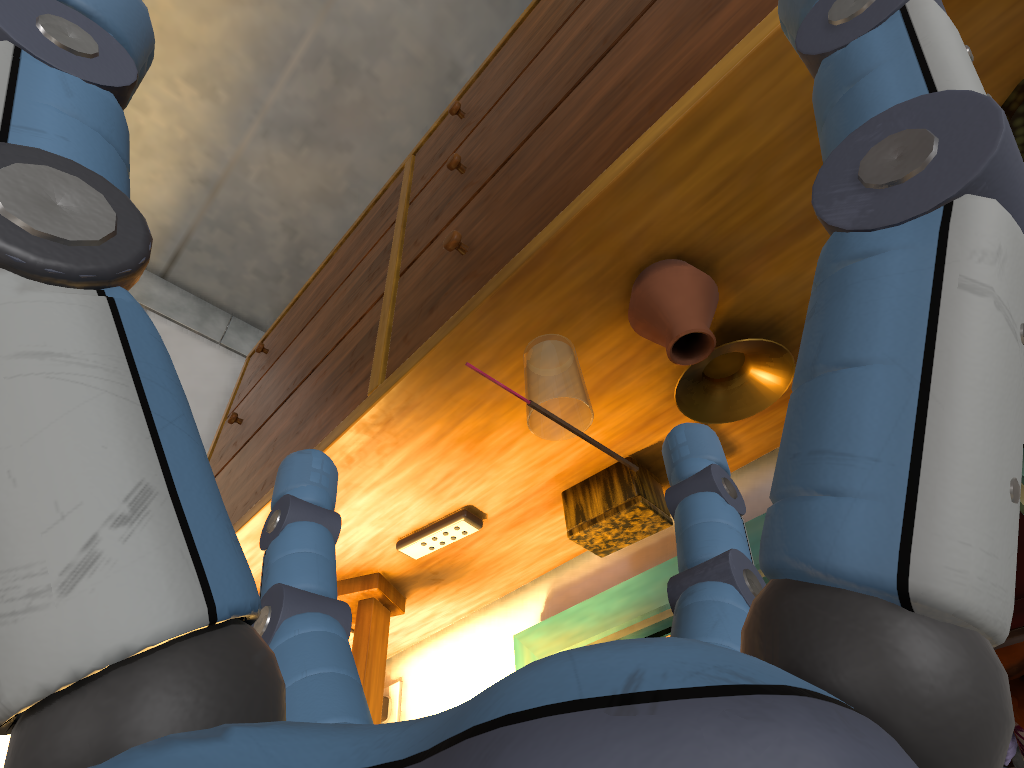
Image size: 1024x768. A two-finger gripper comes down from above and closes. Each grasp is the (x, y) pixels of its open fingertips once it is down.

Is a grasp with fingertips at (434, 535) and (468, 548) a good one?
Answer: No

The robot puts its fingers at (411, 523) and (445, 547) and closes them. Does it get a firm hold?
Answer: Yes

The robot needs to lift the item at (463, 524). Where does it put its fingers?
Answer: [[419, 517], [463, 540]]

